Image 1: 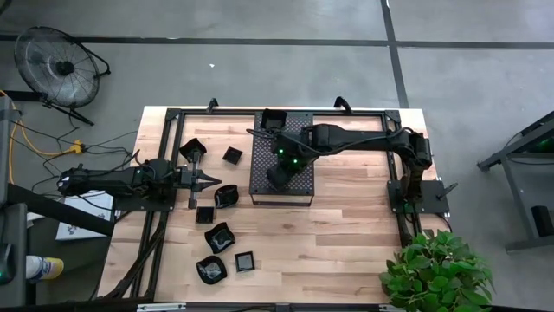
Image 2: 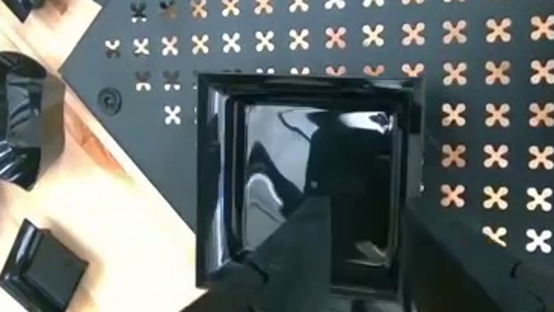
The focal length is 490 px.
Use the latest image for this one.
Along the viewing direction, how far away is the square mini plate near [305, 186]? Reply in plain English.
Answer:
In camera coordinates, the square mini plate near [305, 186] has a depth of 14.6 centimeters.
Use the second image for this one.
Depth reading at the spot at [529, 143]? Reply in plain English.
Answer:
From the lens, the spot at [529, 143] is about 12.5 centimeters away.
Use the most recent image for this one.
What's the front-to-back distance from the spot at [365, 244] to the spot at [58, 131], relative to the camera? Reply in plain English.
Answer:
The spot at [58, 131] is more remote from the camera than the spot at [365, 244] by 22.6 centimeters.
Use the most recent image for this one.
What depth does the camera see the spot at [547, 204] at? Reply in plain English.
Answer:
The spot at [547, 204] lies at roughly 12.5 centimeters from the camera.
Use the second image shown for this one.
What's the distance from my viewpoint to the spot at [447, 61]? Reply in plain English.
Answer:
Relative to the camera, the spot at [447, 61] sits at a depth of 13.0 centimeters.
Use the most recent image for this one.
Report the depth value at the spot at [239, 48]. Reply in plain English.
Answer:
The image puts the spot at [239, 48] at a depth of 15.4 centimeters.
